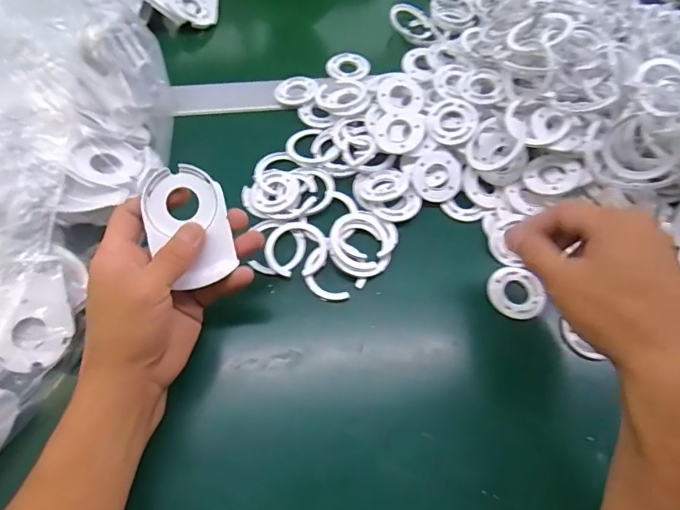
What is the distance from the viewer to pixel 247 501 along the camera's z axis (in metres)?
0.334

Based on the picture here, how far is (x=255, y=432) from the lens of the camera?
1.151ft

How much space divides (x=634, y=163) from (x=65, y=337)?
46.7 cm

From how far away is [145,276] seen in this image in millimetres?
272

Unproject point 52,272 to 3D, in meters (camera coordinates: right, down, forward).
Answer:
(-0.212, 0.013, 0.325)

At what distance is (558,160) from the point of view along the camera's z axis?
1.242 ft

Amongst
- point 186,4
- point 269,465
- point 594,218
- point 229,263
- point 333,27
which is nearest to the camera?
point 594,218

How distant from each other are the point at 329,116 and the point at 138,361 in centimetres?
28.5

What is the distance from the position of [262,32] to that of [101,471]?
38.48 inches

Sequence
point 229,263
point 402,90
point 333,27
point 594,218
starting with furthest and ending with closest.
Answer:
point 333,27 → point 402,90 → point 229,263 → point 594,218

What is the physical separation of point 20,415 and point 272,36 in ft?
3.067

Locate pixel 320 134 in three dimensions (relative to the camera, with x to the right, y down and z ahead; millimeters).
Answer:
(-19, -116, 426)

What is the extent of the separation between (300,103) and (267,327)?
0.227 meters

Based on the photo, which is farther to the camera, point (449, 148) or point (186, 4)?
point (186, 4)

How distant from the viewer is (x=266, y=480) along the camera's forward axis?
1.126 feet

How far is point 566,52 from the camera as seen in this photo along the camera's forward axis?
368 millimetres

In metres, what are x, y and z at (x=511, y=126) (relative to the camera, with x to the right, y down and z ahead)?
(0.142, -0.107, 0.366)

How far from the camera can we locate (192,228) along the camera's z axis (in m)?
0.300

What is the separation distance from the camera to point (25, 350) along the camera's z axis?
0.316 m

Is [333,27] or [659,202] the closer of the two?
[659,202]

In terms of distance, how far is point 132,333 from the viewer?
0.266 meters

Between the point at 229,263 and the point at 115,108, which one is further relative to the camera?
the point at 115,108

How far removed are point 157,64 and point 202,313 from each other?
0.795 feet
